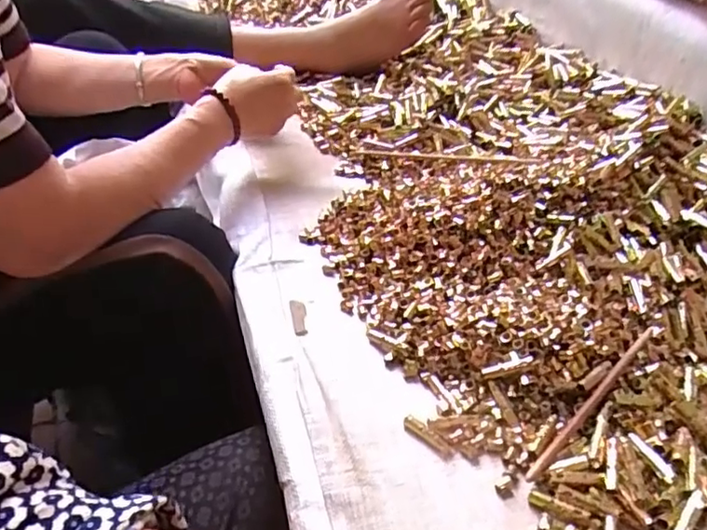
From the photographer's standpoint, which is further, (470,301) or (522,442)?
(470,301)

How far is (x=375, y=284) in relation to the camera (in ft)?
1.838

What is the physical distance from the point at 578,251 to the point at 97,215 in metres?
0.455

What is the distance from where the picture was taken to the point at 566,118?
81.4cm

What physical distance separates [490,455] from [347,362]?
0.134m

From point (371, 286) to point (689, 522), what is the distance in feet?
1.003

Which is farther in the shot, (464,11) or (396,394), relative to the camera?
(464,11)

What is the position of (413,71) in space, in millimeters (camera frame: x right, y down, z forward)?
(97, -316, 980)

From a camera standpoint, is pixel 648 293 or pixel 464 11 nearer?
pixel 648 293

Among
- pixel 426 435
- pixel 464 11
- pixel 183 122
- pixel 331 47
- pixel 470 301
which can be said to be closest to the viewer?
pixel 426 435

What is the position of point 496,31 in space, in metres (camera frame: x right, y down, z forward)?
(0.257, -0.418, 1.071)

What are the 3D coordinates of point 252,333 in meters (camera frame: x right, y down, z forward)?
(-0.086, 0.059, 0.512)

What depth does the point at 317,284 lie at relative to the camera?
0.569 m

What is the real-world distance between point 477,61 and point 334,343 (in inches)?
26.44

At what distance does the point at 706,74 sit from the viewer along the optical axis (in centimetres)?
71.9

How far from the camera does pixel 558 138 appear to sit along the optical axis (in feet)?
2.498

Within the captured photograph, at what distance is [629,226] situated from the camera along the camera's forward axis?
0.639 meters

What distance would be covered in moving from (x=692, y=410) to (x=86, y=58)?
0.800 metres

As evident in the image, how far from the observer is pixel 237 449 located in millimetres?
482

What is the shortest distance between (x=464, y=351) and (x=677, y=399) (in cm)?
16.7

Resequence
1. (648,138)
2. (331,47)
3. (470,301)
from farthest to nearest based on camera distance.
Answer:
(331,47)
(648,138)
(470,301)

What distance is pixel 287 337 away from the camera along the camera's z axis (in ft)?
1.653

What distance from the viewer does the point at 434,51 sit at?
105.4 centimetres
